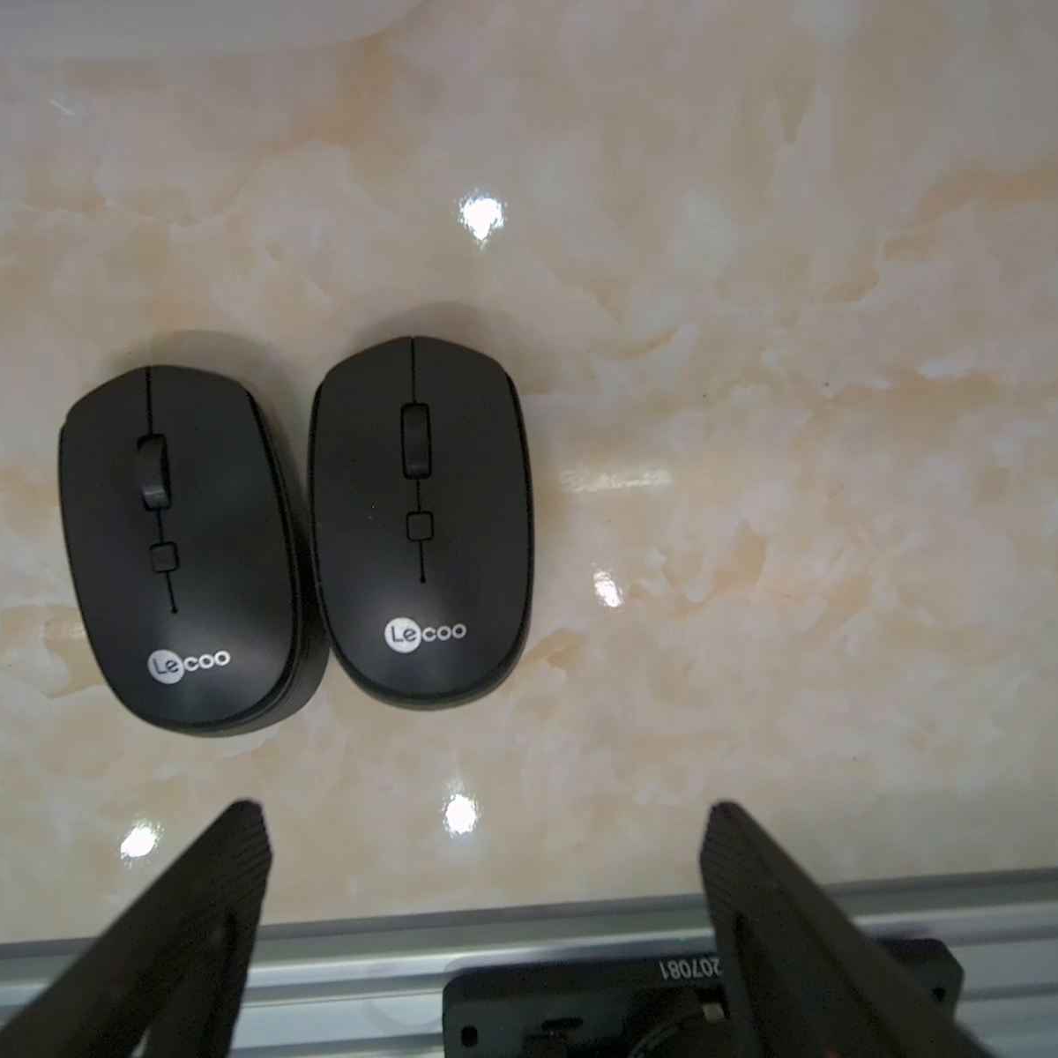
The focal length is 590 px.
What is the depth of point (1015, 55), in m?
0.149
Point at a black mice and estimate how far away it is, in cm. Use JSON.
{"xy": [420, 450], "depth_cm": 14.4}
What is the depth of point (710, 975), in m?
0.229
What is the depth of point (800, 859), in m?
0.216
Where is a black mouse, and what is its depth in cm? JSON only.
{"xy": [184, 538], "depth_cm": 14.4}
